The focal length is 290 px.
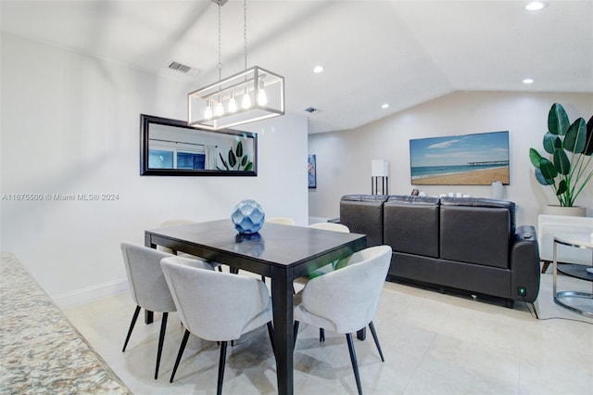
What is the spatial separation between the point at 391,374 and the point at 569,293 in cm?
247

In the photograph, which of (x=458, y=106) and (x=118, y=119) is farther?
(x=458, y=106)

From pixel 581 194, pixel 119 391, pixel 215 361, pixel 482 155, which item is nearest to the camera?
pixel 119 391

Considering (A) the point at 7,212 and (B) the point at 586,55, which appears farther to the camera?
(B) the point at 586,55

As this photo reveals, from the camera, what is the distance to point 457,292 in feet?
10.2

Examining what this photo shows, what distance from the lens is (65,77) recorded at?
9.30 feet

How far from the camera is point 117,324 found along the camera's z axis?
2.50 metres

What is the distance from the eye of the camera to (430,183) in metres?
6.24

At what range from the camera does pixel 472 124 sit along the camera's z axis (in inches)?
227

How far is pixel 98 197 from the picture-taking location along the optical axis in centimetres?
306

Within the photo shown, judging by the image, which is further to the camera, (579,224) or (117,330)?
(579,224)

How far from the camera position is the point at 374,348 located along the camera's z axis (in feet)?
7.02

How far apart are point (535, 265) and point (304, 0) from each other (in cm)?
311

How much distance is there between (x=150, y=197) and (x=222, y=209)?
103cm

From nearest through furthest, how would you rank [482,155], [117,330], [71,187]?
[117,330] < [71,187] < [482,155]

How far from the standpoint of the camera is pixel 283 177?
5246 mm

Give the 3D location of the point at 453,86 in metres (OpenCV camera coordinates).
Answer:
(3.00, -2.11, 5.57)

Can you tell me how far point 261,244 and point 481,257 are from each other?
215cm

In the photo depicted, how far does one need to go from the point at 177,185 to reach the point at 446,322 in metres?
3.27

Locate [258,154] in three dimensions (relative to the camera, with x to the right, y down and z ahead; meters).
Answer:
(-0.63, -0.71, 4.78)

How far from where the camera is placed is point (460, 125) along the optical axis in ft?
19.4

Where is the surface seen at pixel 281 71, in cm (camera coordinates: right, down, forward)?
(-20, -167, 388)

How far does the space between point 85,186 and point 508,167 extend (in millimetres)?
6549
